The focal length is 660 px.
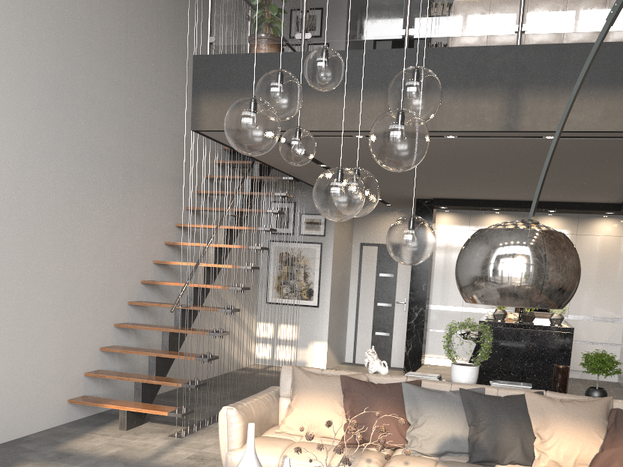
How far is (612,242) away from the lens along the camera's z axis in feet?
29.7

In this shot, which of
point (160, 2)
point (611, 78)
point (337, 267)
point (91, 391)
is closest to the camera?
point (611, 78)

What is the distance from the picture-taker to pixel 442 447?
4105 millimetres

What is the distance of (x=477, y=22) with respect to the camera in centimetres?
520

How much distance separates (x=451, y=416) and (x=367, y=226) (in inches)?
281

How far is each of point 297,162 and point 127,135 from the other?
4.06 meters

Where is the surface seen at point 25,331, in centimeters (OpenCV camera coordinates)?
(-240, 82, 551)

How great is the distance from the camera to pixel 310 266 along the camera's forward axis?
10.2 m

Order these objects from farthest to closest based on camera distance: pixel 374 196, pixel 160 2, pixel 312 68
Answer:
pixel 160 2 → pixel 374 196 → pixel 312 68

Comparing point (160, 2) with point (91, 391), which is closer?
point (91, 391)

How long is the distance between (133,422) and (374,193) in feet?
12.5

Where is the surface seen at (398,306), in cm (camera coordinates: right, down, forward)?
(146, 121, 1093)

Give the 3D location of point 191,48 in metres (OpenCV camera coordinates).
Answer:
(-1.40, -2.12, 8.28)

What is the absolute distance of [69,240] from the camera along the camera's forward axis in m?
6.08

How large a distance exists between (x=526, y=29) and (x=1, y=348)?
4.70 metres

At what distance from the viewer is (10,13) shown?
5.50 m

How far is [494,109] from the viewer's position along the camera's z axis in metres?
5.04

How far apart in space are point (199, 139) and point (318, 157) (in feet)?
7.64

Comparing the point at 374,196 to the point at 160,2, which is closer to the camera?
the point at 374,196

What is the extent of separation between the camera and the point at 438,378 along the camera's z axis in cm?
492

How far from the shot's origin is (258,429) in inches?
175

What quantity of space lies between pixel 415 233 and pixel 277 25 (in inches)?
124

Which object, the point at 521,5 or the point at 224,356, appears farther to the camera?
the point at 224,356
